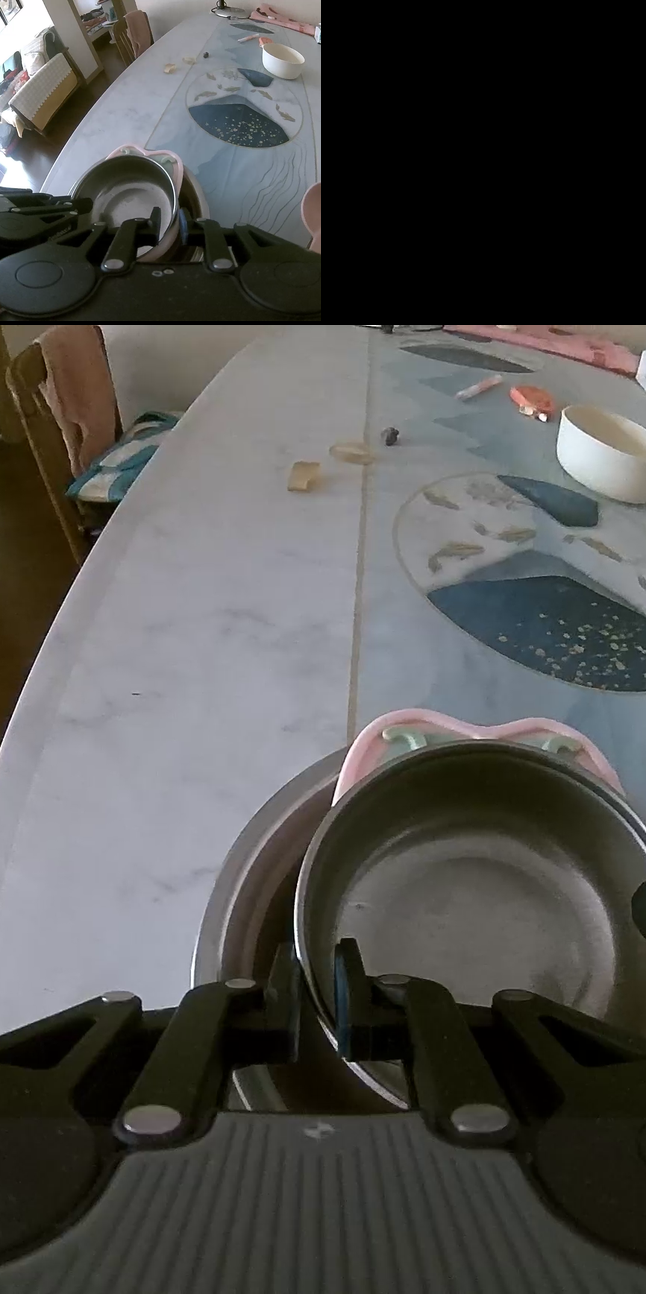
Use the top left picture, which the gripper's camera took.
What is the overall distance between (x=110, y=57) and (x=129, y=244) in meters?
2.863

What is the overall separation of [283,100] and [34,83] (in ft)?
5.993

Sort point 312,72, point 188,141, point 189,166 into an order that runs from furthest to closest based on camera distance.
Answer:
point 312,72
point 188,141
point 189,166

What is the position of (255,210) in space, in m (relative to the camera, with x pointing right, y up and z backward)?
(0.129, -0.067, -0.220)

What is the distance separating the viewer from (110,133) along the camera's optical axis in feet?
1.171

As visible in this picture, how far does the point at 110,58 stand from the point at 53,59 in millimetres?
1081

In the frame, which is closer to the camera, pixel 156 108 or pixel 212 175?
pixel 212 175

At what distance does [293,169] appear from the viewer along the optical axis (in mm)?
234

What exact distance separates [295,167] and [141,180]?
0.775ft

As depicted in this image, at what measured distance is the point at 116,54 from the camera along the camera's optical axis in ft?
7.807

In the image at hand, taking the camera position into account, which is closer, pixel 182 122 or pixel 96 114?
pixel 182 122

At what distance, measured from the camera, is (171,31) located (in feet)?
2.027

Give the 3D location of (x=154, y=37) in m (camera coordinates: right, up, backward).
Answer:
(-0.056, 0.943, -1.187)

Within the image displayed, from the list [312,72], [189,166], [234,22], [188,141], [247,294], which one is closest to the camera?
[247,294]

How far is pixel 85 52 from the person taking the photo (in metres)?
1.805

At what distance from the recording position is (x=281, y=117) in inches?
11.36

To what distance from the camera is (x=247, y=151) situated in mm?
269

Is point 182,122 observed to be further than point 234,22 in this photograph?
No

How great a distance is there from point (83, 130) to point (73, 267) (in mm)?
381

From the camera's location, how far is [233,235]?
0.079 metres

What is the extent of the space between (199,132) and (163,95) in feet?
0.436

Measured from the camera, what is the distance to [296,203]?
20.6 centimetres

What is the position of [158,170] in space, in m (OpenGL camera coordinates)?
(-0.002, -0.010, -0.185)
